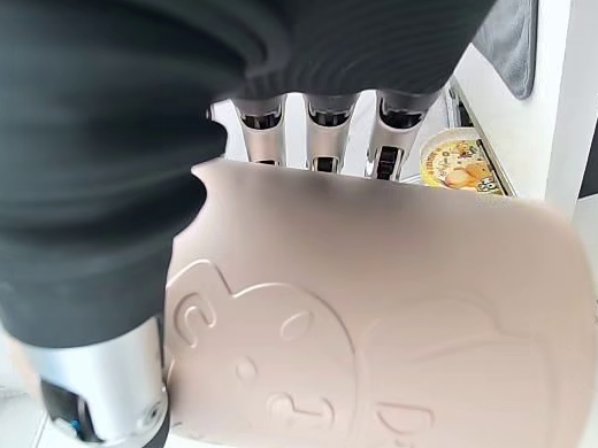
What's the distance to the spot at (366,2) from the camera position in mm? Answer in JSON. Answer: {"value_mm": 63}
What's the distance to the spot at (560,272) from the camera position in mm? Answer in JSON. Answer: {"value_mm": 111}
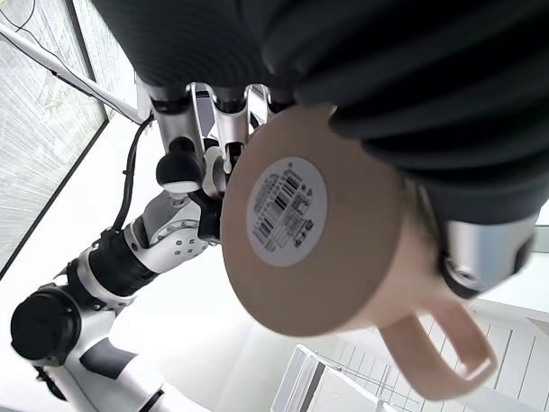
What's the distance to the spot at (72,10) from the camera position in mm? Answer in JSON. Answer: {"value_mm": 1289}
What's the distance to the spot at (465,318) from the camera position in mm? Answer in JSON. Answer: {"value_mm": 116}
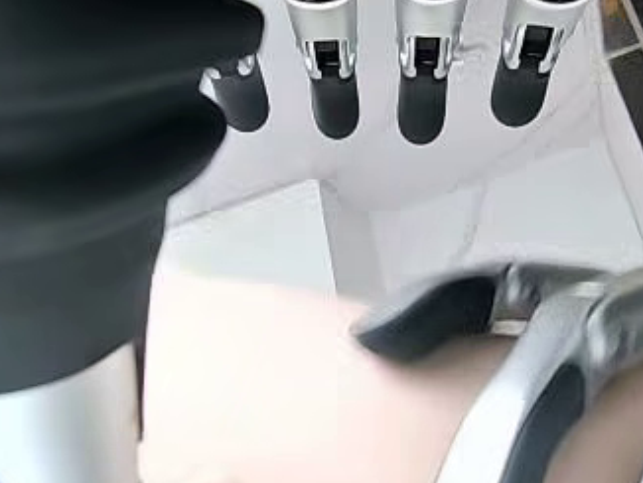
What's the distance to the spot at (604,482) from the camera position in mm? Answer in JSON. Answer: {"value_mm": 103}
What's the distance to the spot at (34,428) from the camera position in mm? Answer in JSON. Answer: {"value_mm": 71}
